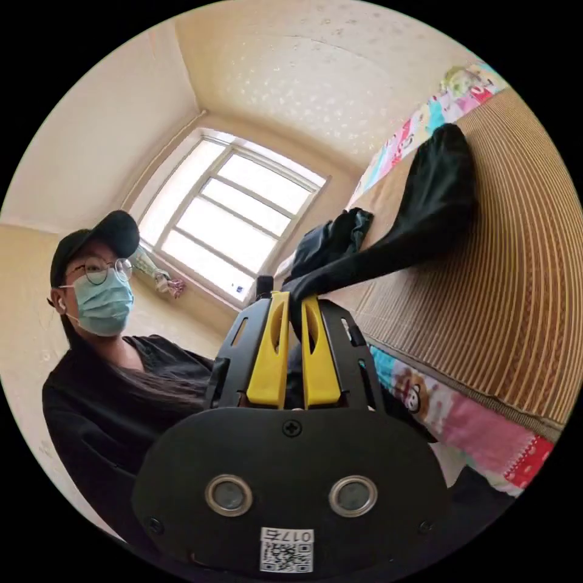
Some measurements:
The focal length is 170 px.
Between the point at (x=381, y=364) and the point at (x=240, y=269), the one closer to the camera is the point at (x=381, y=364).
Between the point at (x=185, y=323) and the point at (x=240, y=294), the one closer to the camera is the point at (x=185, y=323).
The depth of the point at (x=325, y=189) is 1.7 m.
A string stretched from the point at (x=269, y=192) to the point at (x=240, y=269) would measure 1.0 m.
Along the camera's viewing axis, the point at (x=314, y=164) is 1.7 m out.
